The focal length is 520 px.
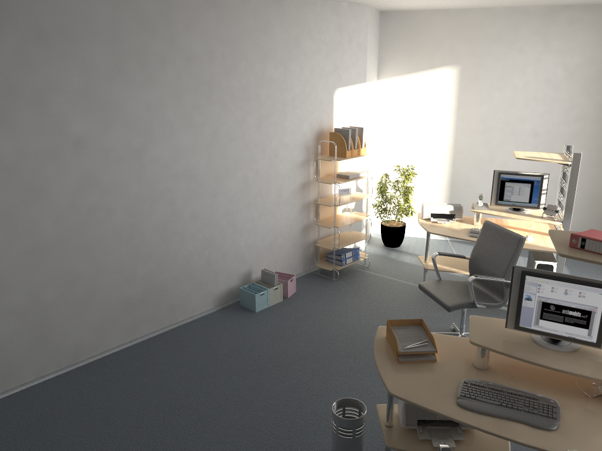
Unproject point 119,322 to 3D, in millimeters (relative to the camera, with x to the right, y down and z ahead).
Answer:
(-1563, 831, 4479)

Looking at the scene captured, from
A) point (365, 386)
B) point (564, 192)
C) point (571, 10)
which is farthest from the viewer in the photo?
point (571, 10)

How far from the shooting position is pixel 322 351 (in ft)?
14.7

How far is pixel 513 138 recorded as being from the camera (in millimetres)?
6650

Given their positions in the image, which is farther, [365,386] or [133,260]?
[133,260]

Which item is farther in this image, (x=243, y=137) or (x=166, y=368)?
(x=243, y=137)

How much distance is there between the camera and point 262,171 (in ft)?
17.4

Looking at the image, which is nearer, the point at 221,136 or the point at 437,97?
the point at 221,136

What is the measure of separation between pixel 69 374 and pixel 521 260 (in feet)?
17.1

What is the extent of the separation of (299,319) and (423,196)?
306 cm

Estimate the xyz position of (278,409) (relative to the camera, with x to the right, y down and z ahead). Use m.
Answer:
(-0.16, 1.32, 3.73)

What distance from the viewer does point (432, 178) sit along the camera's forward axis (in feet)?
23.3

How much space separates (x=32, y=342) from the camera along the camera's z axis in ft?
13.1

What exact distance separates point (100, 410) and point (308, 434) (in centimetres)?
151

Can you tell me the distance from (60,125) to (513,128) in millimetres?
5292

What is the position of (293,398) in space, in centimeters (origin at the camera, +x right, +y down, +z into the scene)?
(-5, 128, 385)

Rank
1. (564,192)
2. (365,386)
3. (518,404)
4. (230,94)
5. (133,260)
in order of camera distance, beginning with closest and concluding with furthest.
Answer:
(518,404) < (365,386) < (133,260) < (230,94) < (564,192)

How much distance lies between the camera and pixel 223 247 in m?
5.15

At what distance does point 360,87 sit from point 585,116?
110 inches

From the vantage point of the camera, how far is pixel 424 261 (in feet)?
18.6

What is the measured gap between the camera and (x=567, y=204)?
4941 millimetres

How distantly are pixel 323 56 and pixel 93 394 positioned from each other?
395 centimetres

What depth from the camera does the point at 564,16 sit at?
6108mm
